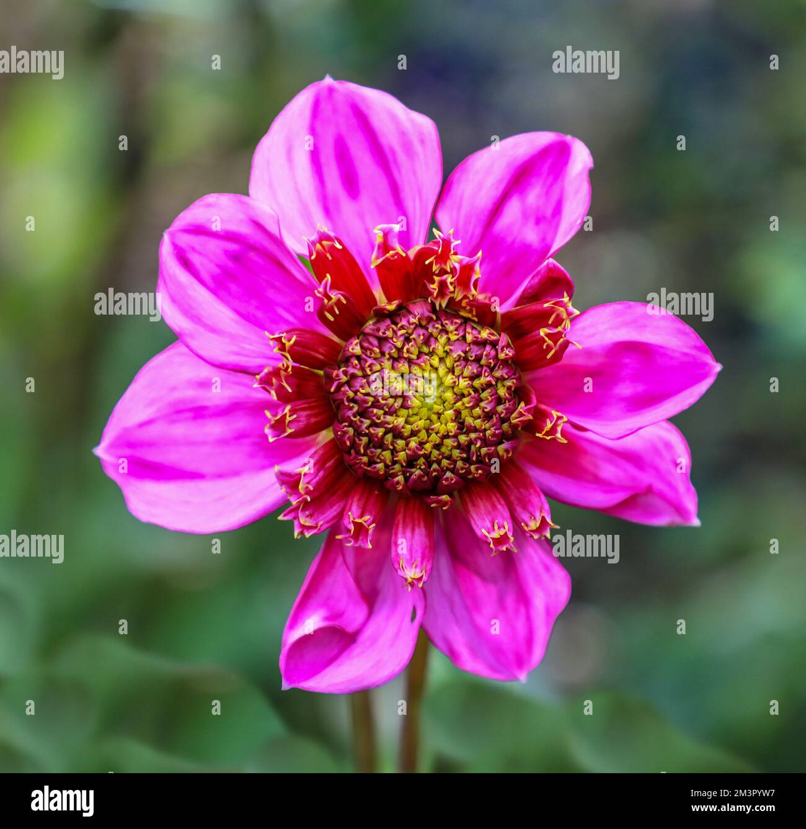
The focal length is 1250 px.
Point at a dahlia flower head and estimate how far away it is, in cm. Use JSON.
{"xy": [403, 385], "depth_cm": 15.6}
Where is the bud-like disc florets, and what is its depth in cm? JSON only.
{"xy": [426, 399], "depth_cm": 15.7}
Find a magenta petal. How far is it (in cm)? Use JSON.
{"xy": [194, 447], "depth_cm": 15.8}
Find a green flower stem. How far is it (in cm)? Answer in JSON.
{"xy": [413, 705], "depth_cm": 18.4}
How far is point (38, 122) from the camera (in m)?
0.271
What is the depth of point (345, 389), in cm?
15.8
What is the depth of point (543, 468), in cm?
16.1
